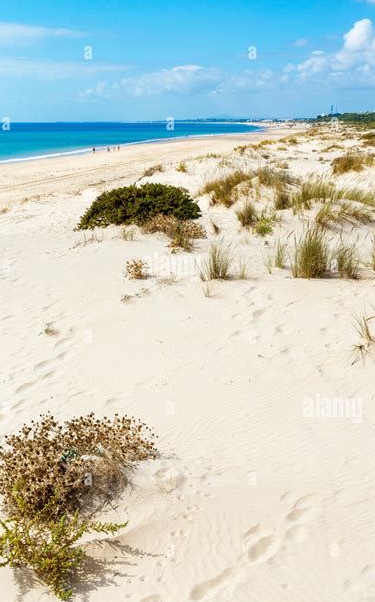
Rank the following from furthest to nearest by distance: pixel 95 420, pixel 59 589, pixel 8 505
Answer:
1. pixel 95 420
2. pixel 8 505
3. pixel 59 589

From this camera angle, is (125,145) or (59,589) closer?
(59,589)

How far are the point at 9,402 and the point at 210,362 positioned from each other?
205 cm

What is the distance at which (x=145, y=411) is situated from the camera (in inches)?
189

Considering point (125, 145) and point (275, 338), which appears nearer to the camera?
point (275, 338)

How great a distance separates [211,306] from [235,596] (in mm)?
4245

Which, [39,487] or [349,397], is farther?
[349,397]

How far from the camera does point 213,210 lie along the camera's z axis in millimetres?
13560

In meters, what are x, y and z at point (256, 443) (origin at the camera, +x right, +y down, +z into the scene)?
(0.56, 1.16, 4.38)

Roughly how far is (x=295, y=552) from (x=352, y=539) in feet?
1.30

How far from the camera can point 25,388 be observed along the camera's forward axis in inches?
209

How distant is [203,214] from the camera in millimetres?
13070

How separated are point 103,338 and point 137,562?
11.1ft

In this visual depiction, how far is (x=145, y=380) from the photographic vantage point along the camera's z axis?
534cm

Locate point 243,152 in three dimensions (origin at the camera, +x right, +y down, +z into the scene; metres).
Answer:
(2.73, -7.25, 25.88)

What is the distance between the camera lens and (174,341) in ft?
20.0

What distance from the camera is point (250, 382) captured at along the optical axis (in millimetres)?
5196

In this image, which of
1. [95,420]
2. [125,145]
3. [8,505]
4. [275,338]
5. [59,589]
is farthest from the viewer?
[125,145]

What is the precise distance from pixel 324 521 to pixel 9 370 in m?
3.66

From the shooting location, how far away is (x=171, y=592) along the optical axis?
3.02m

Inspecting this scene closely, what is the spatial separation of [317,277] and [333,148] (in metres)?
26.7

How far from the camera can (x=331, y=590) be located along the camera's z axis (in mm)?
3012

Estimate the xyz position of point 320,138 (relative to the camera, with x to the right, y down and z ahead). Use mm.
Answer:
(10483, -12825, 42009)
